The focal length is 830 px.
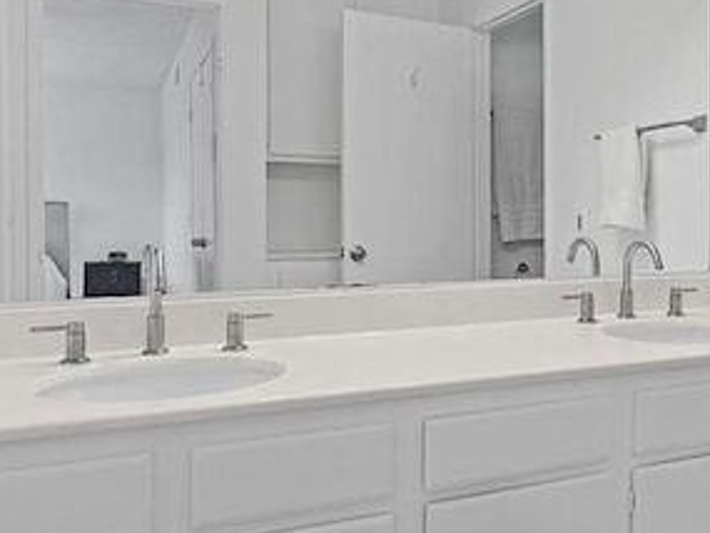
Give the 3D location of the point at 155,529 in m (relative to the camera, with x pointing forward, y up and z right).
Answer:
(1.28, -0.38, -0.28)

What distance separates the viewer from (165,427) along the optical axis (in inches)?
50.4

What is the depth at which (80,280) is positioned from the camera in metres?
1.81

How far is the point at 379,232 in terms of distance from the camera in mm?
2018

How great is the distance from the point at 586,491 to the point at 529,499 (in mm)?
125

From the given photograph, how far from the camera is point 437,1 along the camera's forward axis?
80.5 inches

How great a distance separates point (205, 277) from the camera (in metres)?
1.88

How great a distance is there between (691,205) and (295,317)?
1198mm

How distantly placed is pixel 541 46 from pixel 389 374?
44.0 inches

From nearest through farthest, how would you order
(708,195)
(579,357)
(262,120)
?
(579,357), (262,120), (708,195)

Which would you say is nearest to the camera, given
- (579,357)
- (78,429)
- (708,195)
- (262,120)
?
(78,429)

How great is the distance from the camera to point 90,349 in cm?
177

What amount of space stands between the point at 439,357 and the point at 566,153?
2.83 feet

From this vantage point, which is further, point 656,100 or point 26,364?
point 656,100

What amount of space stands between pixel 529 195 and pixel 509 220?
0.09 meters

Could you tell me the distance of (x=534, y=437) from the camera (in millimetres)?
1477

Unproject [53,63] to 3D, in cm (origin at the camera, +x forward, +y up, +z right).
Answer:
(178, 42, -60)

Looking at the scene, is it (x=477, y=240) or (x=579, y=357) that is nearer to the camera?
(x=579, y=357)

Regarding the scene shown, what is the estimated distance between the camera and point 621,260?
2250 millimetres

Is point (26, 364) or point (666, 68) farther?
point (666, 68)

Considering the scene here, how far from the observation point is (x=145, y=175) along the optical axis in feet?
6.03

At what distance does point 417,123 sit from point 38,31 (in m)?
0.85

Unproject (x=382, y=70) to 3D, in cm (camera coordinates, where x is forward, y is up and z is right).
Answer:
(202, 48, 7)
